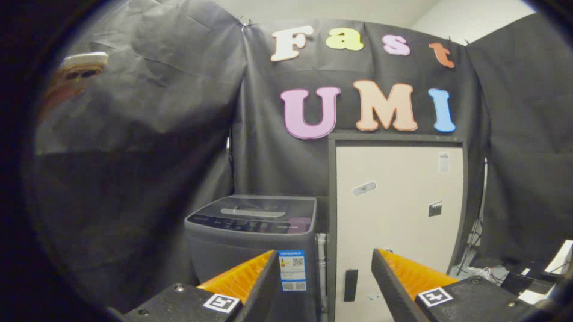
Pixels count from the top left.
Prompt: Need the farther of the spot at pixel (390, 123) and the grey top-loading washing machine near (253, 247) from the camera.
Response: The spot at pixel (390, 123)

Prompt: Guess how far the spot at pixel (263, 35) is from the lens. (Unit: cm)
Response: Around 100.2 centimetres

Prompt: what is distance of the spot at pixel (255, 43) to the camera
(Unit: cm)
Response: Around 100.2 centimetres

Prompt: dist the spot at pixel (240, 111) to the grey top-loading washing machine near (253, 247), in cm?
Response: Around 74.1 centimetres

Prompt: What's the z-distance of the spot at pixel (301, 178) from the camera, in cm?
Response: Around 95.4 centimetres

